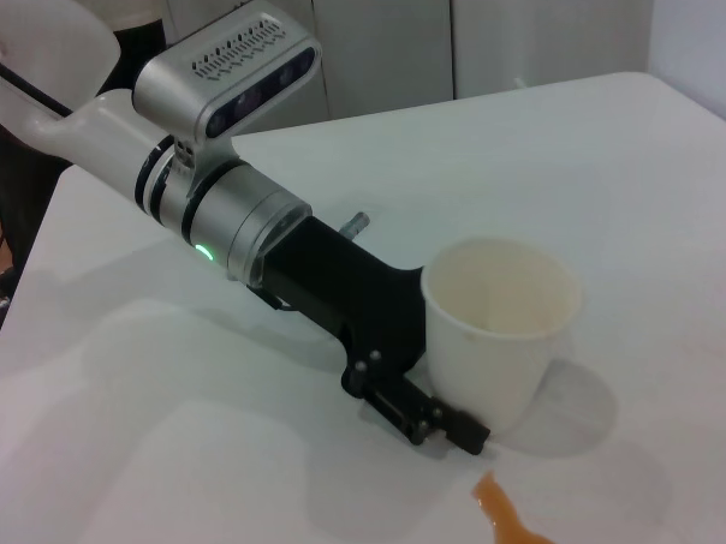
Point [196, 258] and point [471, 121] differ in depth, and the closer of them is point [196, 258].
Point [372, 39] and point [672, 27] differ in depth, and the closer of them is point [672, 27].
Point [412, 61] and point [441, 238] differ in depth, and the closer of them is point [441, 238].
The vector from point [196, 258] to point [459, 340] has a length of 26.8cm.
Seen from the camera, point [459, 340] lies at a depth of 34.1cm.
